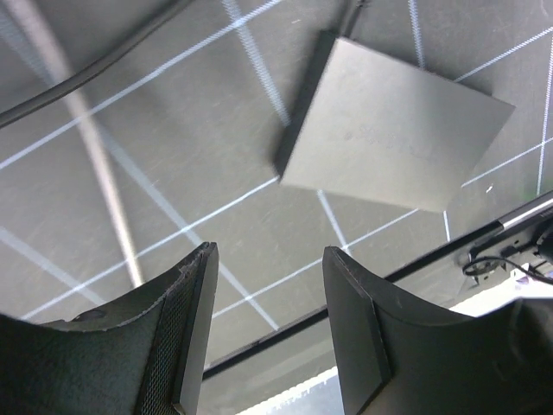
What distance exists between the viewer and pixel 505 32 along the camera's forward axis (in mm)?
241

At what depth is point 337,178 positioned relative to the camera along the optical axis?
0.25 metres

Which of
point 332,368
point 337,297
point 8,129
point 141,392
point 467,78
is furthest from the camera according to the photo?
point 332,368

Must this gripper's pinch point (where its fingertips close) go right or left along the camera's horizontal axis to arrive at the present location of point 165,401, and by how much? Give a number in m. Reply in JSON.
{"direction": "left", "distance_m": 0.024}

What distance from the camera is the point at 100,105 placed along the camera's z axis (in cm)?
20.4

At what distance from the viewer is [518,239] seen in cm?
37.5

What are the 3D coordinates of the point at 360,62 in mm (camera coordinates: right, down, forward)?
(50, -88, 203)

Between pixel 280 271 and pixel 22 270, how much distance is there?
212mm

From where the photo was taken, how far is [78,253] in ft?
0.86

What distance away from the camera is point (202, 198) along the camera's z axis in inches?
10.24

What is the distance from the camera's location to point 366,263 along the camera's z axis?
0.35 metres

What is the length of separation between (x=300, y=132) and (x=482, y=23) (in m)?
0.15

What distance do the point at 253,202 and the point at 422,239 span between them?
0.19 metres

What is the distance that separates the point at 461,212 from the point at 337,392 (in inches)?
12.66

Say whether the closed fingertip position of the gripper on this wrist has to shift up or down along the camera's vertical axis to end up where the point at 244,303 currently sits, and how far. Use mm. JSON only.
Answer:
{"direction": "down", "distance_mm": 77}

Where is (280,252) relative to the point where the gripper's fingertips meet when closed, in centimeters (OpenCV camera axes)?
(0.6, 2.2, 16.4)

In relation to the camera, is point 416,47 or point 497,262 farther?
point 497,262

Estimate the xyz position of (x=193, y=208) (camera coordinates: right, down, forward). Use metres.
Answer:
(-0.065, -0.001, 0.263)

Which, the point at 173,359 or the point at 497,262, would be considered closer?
the point at 173,359

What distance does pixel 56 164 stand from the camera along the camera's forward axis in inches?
8.60

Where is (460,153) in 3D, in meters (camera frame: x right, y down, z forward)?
(0.143, -0.044, 0.263)

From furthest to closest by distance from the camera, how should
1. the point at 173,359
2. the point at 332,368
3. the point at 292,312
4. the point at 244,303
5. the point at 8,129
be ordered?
1. the point at 332,368
2. the point at 292,312
3. the point at 244,303
4. the point at 8,129
5. the point at 173,359

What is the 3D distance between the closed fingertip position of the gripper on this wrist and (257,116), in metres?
0.12

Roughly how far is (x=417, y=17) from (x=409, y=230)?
0.19 meters

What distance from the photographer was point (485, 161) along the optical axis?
1.013 feet

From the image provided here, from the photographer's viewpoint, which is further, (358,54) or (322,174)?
(322,174)

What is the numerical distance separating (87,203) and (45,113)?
6.6 centimetres
